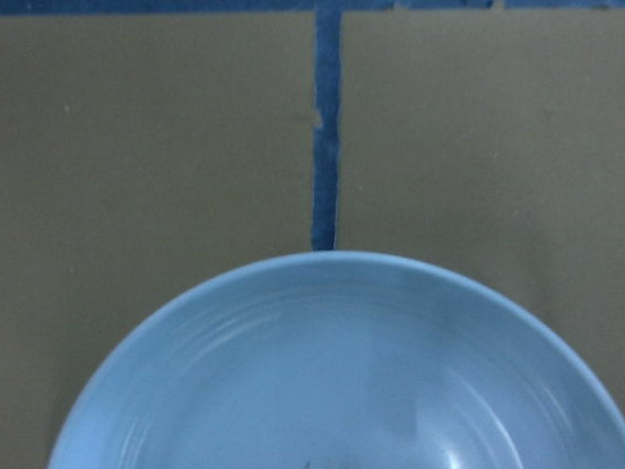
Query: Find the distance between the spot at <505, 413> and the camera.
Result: It's roughly 18.3 cm from the lens.
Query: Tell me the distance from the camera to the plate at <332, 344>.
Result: 18.5 cm or so.
